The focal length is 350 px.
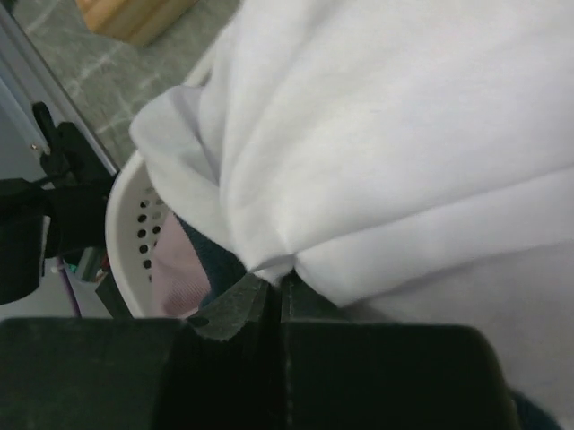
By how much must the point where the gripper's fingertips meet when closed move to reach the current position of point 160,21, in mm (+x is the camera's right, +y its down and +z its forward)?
(-104, -175, 136)

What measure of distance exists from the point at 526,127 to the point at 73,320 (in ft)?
0.310

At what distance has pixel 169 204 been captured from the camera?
127 mm

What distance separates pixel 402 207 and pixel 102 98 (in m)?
0.354

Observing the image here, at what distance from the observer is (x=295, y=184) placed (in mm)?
100

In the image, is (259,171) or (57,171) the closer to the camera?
(259,171)

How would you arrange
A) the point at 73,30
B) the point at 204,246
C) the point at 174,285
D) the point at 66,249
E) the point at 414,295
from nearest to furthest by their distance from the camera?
the point at 414,295
the point at 204,246
the point at 174,285
the point at 66,249
the point at 73,30

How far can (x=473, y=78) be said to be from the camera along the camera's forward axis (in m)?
0.085

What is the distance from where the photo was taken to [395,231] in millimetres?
93

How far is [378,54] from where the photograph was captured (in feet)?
0.303

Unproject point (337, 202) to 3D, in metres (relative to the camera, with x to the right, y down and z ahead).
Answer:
(0.012, -0.003, 0.094)

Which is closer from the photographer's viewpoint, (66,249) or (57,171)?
(66,249)

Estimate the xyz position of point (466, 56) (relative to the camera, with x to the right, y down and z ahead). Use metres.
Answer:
(0.043, -0.038, 0.086)

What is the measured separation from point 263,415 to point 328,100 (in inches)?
3.16

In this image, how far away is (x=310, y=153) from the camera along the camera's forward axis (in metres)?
0.099

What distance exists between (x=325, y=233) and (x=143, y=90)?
0.294 metres

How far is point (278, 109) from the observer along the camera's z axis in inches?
3.95

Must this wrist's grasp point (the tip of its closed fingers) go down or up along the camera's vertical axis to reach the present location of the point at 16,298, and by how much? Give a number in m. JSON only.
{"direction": "down", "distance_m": 0.048}

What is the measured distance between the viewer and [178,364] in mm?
34

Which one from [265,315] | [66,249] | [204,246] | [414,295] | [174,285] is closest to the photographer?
[265,315]

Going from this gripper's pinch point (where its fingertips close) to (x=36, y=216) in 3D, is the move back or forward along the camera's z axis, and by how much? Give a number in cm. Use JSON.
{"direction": "forward", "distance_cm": 11.8}

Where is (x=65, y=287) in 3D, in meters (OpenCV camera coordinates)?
(-0.268, 0.087, 0.410)

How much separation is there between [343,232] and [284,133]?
0.032 metres

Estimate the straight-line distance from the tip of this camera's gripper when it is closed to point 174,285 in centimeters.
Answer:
12.8

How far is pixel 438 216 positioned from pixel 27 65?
0.468m

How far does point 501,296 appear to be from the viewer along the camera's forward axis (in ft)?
0.306

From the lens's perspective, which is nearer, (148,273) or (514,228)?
(514,228)
